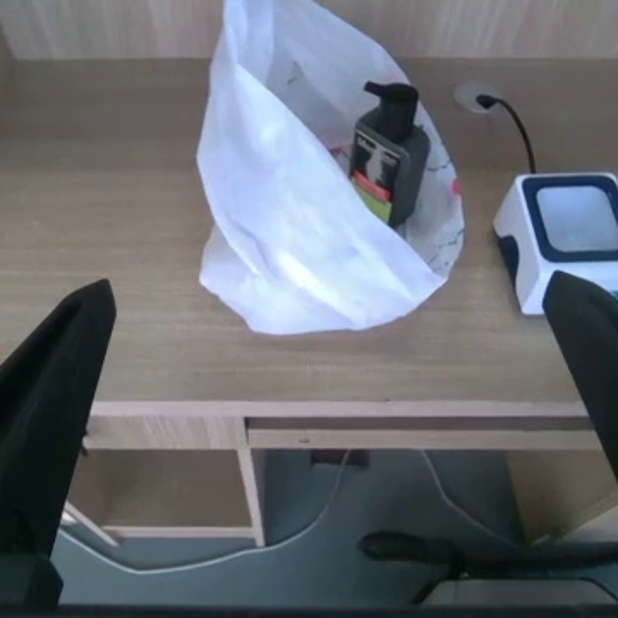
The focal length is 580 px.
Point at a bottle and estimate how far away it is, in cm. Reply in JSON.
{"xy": [390, 148], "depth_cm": 45.6}
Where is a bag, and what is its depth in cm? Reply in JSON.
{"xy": [311, 266], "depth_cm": 42.2}
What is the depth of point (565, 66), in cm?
66.3
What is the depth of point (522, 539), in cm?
100.7
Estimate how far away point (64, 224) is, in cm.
53.2
